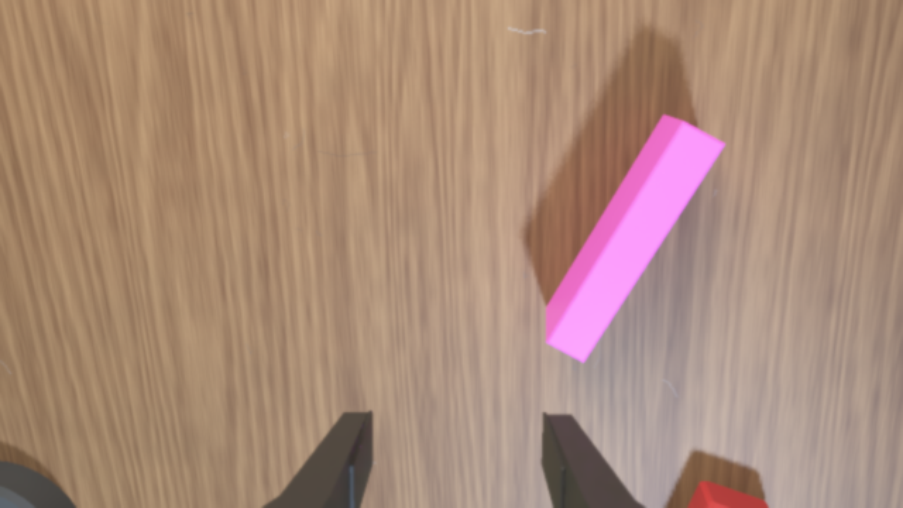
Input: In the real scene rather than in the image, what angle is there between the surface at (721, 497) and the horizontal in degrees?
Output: 89
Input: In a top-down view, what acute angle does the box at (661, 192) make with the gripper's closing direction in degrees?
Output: 63
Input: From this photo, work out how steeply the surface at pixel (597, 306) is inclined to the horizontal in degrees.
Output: 0
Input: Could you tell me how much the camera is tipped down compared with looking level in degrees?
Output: 73
